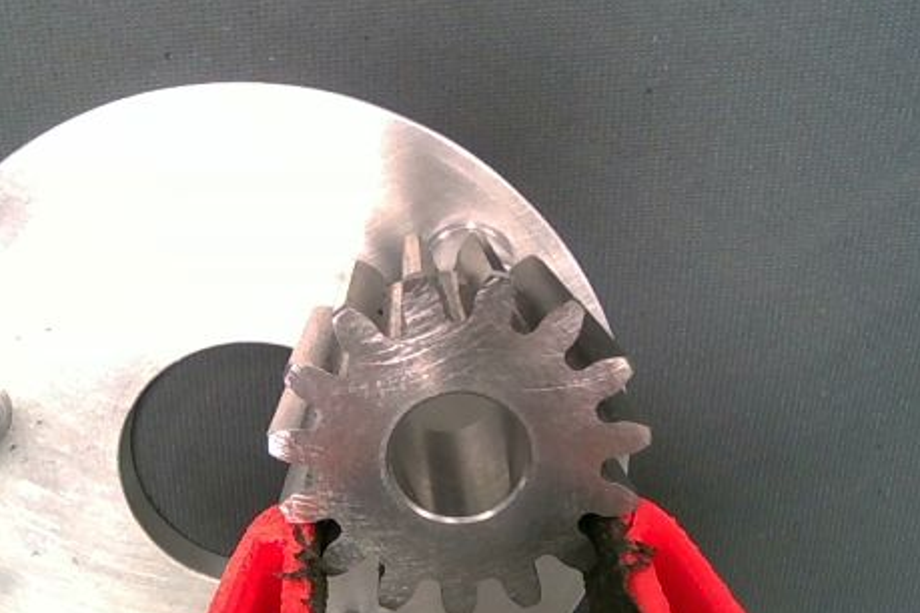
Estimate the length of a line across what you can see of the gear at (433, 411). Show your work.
Actual size ≈ 3.9 cm
Endpoints: (338, 310), (580, 567)
Size in the image = √((580 − 338)² + (567 − 310)²) = 353 px
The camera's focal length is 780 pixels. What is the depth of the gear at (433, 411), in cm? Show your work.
Depth = focal length × actual size / size in the image = 780 × 3.9 / 353 = 8.6 cm
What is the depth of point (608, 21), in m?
0.127
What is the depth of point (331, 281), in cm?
13.1
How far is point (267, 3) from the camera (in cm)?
12.5
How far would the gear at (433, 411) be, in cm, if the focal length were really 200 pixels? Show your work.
Depth = focal length × actual size / size in the image = 200 × 3.9 / 353 = 2.2 cm
